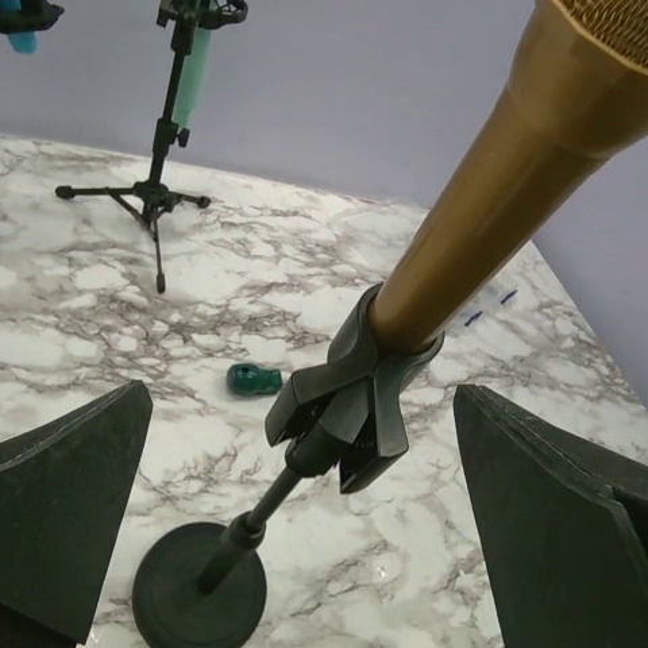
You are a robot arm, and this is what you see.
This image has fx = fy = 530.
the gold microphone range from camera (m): 0.118
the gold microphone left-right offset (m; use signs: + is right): +0.069
